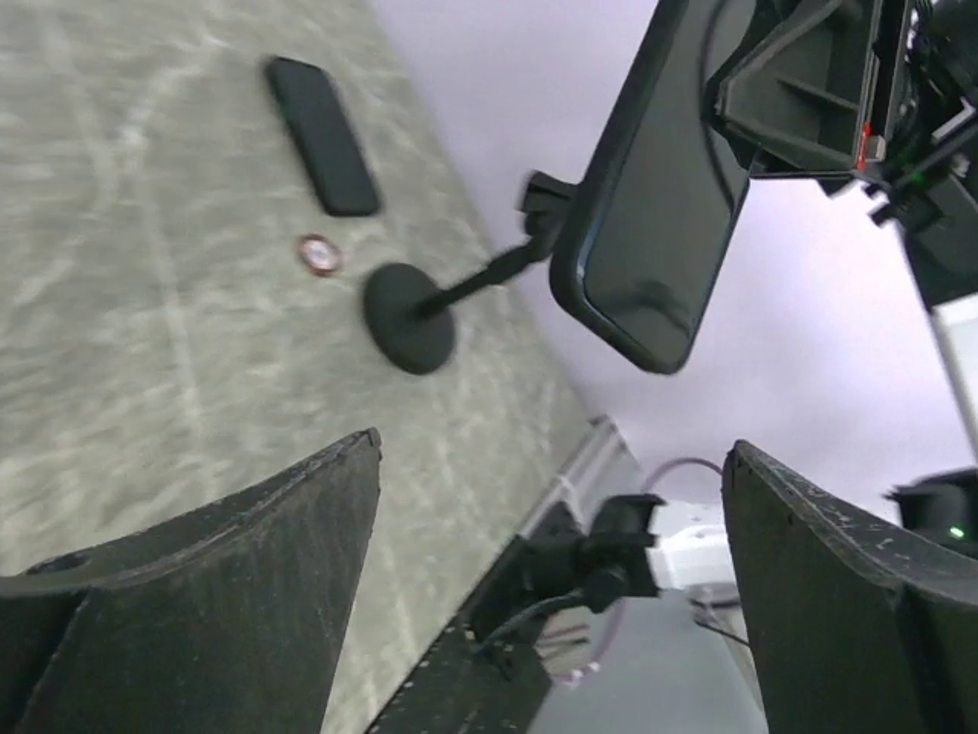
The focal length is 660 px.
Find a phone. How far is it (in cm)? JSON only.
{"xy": [301, 87], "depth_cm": 60.0}
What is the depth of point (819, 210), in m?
0.70
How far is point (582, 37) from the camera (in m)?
0.71
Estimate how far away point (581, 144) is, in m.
0.76
